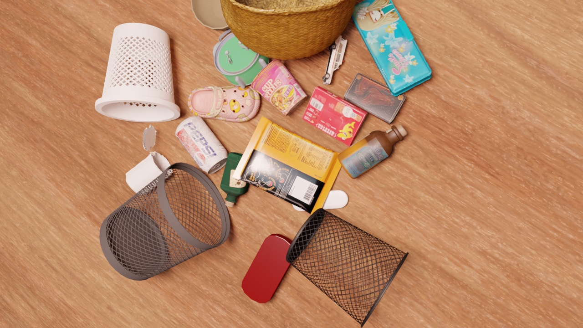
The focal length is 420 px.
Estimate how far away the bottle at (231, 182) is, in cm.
103.0
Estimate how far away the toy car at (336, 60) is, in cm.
97.1
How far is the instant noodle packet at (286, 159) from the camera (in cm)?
98.3
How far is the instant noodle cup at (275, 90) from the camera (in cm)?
98.2
